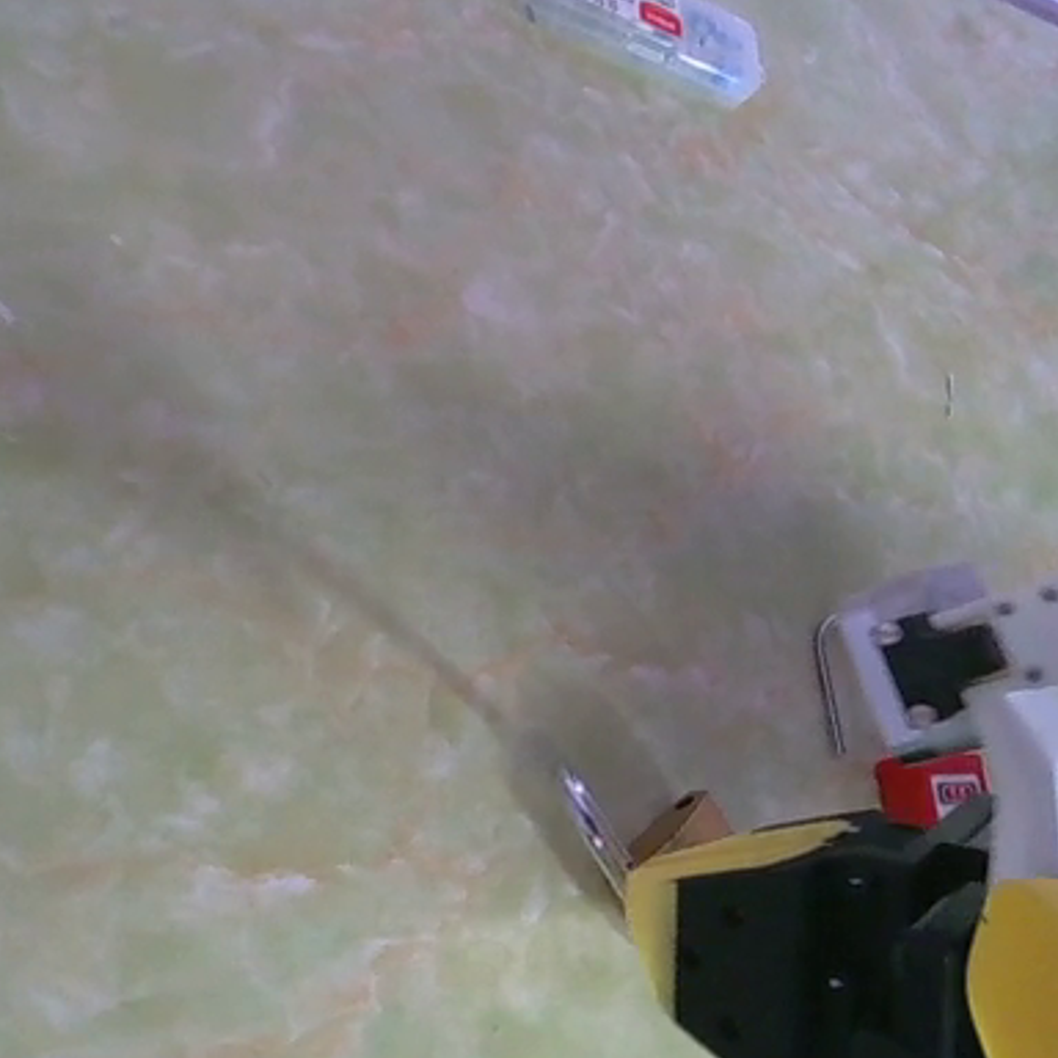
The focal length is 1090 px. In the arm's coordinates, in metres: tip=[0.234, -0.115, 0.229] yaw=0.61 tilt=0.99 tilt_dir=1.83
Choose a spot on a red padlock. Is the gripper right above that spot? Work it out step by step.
Red padlock: at (924, 786)
Going straight down, the gripper lands at: (37, 930)
Offset right in the image ≈ 0.311 m
Offset up in the image ≈ 0.059 m
Image right, in the arm's axes = (cos(yaw), sin(yaw)) = (cos(0.61), sin(0.61)) = (0.820, 0.573)
Image up, in the arm's axes = (-sin(yaw), cos(yaw)) = (-0.573, 0.820)
Move = offset right × image right + offset up × image up = 0.311 × (0.820, 0.573) + 0.059 × (-0.573, 0.820) = (0.221, 0.227) m
Goal = tip + move = (0.234, -0.115) + (0.221, 0.227) = (0.455, 0.112) m
Length of the move = √(0.221² + 0.227²) = 0.317 m
Lined up (within 0.02 m)? 0.317 ≥ 0.02, so no
